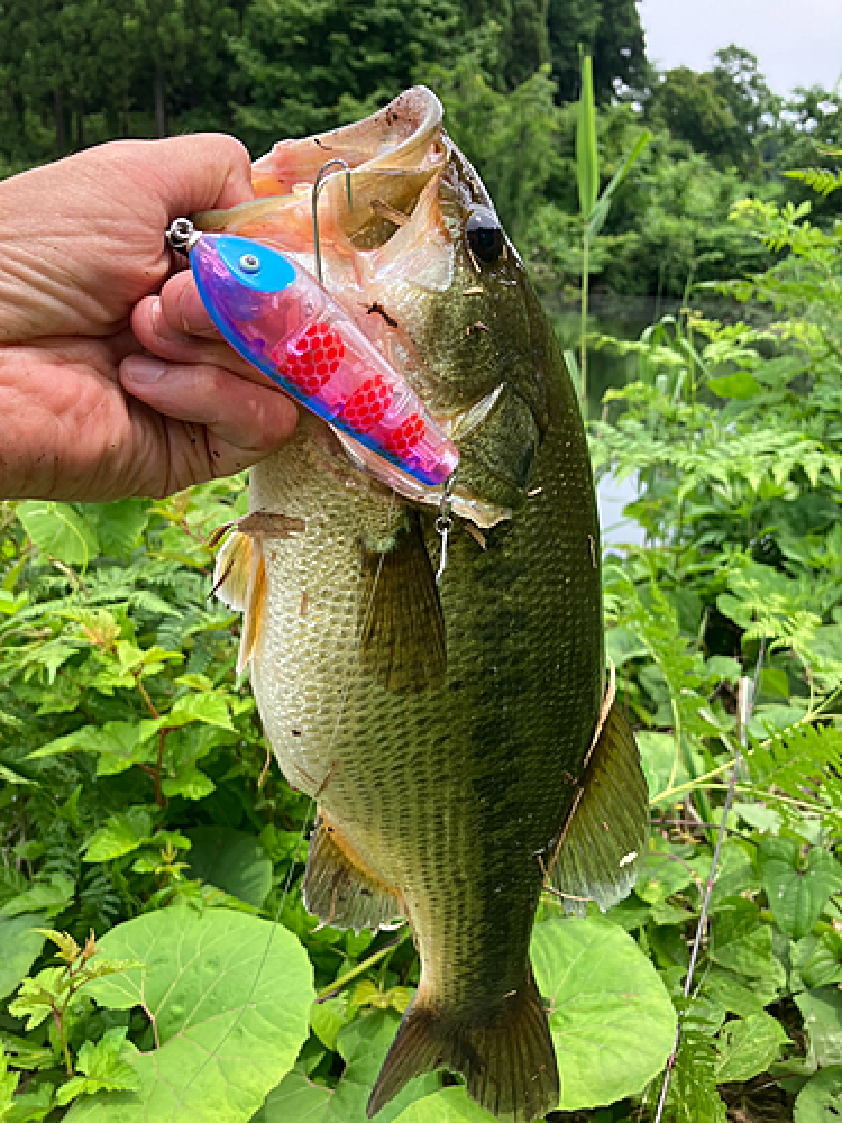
How wide is the fishing lure seen at [313, 349], so I know how far to open the claw? Reply in plain English.
Somewhere near 2.8 cm.
How long is the fishing lure seen at [313, 349] from one end to the other? Reply in plain English.
10.5 cm.
